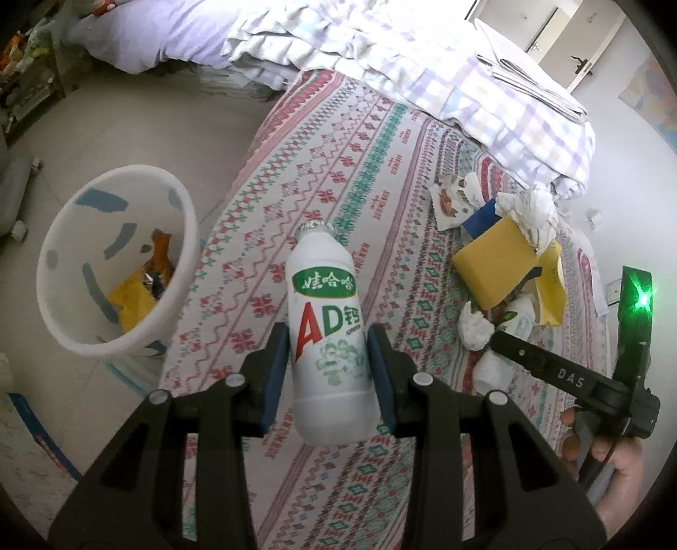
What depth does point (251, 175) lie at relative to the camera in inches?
8.48

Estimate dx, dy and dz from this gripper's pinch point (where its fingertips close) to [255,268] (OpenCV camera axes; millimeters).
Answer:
(-52, -33, 51)

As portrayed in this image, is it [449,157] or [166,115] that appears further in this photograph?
[166,115]

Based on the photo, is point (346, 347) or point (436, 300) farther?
point (436, 300)

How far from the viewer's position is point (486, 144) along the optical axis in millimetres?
278

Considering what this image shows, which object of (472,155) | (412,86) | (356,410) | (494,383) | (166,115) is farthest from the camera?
(166,115)

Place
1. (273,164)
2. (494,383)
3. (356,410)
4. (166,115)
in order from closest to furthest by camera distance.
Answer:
(356,410) < (494,383) < (273,164) < (166,115)

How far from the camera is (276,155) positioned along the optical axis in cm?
23.1

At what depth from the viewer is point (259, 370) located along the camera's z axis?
8.3cm

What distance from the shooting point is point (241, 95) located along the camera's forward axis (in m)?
0.706

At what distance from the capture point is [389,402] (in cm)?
7.4

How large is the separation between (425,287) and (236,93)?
2.832 ft

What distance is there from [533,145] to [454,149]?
0.133m

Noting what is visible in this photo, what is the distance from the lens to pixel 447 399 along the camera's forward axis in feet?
0.214

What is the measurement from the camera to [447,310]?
0.211m

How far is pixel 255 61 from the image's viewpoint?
1.141 ft

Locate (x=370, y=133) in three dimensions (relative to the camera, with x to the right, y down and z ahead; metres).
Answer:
(0.050, -0.160, 0.283)

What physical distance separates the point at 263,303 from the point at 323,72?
344mm

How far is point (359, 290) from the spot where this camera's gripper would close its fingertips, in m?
0.072

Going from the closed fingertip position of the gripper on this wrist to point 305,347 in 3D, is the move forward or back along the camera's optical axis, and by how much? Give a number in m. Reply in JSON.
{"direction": "back", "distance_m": 0.024}

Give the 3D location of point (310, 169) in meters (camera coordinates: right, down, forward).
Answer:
(-0.017, -0.091, 0.234)

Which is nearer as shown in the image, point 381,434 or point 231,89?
point 381,434

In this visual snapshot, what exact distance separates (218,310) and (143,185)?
0.169 m

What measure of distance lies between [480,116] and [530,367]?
316mm

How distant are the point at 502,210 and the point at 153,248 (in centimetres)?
43.0

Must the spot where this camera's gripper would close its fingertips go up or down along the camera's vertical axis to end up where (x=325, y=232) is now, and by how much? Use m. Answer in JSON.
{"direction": "up", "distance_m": 0.054}

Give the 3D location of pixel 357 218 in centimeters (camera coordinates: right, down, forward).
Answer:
(2.6, -4.2, 22.4)
